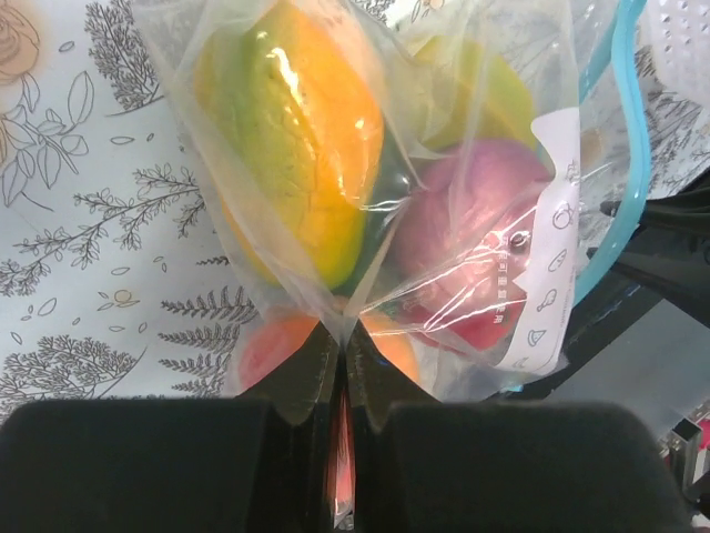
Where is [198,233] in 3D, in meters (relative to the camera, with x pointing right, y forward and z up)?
(-0.074, 0.216, 0.018)

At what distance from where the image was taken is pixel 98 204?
0.626 ft

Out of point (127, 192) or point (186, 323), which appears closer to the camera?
point (127, 192)

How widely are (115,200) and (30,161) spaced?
3.4 cm

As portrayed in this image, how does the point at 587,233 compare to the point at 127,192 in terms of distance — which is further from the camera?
the point at 587,233

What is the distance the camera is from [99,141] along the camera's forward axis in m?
0.180

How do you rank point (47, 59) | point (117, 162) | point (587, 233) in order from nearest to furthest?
1. point (47, 59)
2. point (117, 162)
3. point (587, 233)

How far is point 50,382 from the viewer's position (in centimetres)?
22.0

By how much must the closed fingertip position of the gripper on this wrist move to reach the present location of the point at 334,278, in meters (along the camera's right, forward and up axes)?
(-0.003, 0.024, 0.015)

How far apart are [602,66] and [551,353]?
0.183 m

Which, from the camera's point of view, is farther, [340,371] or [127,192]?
[127,192]

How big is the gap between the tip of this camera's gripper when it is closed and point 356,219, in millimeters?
43

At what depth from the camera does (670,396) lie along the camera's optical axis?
0.623 m

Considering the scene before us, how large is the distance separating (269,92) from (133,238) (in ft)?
0.325

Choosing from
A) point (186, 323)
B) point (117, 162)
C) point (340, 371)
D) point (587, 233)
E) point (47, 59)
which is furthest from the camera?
point (587, 233)

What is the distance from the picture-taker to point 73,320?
0.210 m

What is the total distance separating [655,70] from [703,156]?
0.128 metres

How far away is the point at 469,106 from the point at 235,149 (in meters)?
0.115

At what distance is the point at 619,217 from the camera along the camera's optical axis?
220 millimetres

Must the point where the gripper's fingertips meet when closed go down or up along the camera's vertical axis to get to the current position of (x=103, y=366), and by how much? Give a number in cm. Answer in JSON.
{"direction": "down", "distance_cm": 3.3}

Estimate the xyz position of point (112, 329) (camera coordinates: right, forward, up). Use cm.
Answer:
(-11.9, 22.0, -3.0)

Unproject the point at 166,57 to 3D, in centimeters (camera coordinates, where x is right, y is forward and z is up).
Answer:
(-7.3, 17.6, 8.7)

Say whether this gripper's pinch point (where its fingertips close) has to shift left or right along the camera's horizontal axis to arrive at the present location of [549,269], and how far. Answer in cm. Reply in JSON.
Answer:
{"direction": "right", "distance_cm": 8.6}

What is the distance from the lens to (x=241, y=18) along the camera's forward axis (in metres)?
0.166

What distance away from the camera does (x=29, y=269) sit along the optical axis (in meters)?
0.191

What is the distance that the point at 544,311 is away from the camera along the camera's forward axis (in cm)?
18.7

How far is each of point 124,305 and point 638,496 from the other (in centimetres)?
23.0
